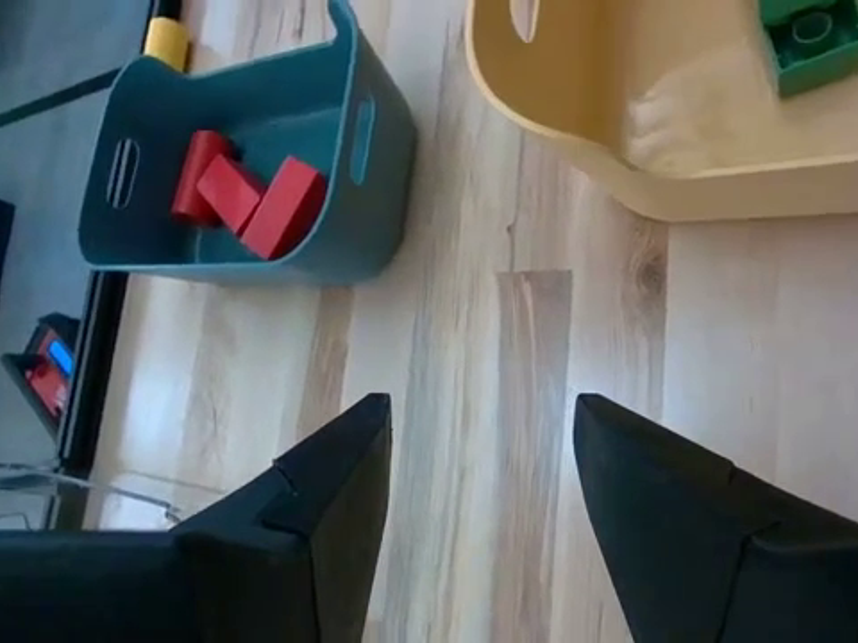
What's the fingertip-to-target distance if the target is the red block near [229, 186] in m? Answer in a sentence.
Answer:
Right now, the red block near [229, 186] is 0.31 m from the gripper tips.
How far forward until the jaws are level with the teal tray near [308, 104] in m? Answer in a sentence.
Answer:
The approach depth from the fingertips to the teal tray is about 0.31 m.
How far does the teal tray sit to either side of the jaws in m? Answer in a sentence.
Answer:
Measured left/right from the fingertips, the teal tray sits 0.09 m to the left.
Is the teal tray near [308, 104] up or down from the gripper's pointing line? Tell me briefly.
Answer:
You'd move up.
